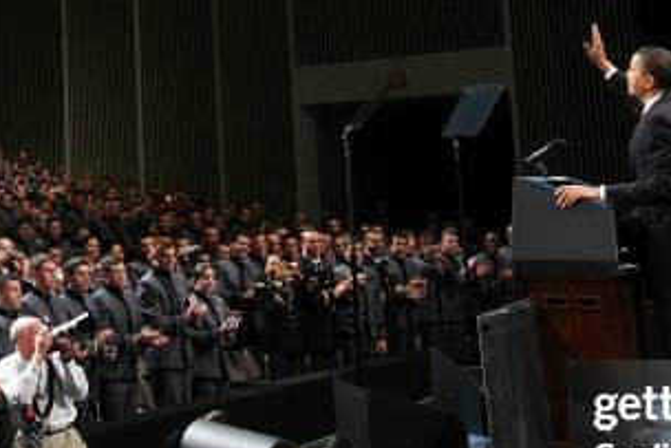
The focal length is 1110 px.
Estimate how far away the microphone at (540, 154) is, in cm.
363.9
